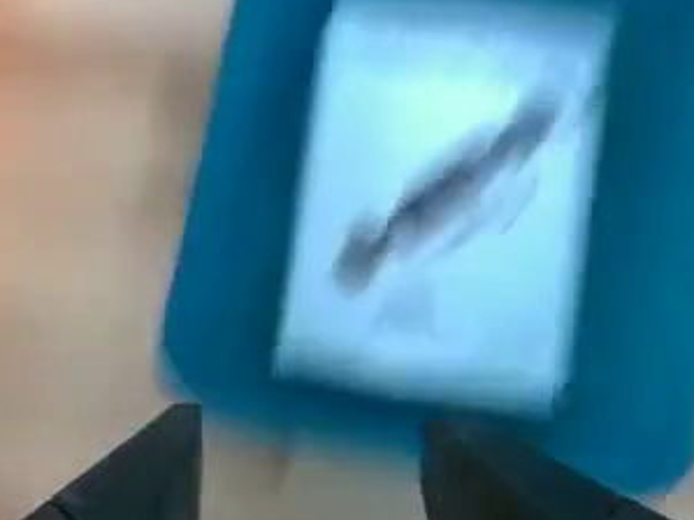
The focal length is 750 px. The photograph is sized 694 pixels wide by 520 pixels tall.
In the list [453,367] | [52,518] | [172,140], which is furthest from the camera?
[172,140]

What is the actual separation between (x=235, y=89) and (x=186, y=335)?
65 mm

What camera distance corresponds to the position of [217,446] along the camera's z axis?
0.232 m

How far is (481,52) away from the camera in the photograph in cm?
24.5

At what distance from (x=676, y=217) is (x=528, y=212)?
0.152 ft

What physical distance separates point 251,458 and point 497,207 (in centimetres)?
10.7

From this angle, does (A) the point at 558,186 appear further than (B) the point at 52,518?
Yes

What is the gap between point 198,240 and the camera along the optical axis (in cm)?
18.9

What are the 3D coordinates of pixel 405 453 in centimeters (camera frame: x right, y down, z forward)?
(1.6, 5.6, 21.6)

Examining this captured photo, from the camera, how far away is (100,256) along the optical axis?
24.1 centimetres

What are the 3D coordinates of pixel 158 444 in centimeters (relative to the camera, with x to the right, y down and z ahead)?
(-2.2, 2.2, 8.6)

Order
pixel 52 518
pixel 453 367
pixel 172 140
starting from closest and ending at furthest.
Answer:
pixel 52 518 → pixel 453 367 → pixel 172 140

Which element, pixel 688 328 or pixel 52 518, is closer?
pixel 52 518

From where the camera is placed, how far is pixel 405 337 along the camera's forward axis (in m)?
0.222

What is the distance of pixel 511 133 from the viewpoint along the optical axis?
9.38 inches

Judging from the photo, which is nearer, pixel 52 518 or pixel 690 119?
pixel 52 518

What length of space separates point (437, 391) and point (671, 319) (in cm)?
7.1

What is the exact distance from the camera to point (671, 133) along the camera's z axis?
0.252 meters

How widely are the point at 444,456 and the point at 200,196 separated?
4.47 inches

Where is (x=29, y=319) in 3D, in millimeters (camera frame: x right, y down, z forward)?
(-104, 19, 236)

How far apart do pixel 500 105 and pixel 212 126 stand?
3.66 inches

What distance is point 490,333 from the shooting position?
226 mm

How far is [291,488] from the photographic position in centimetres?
23.1
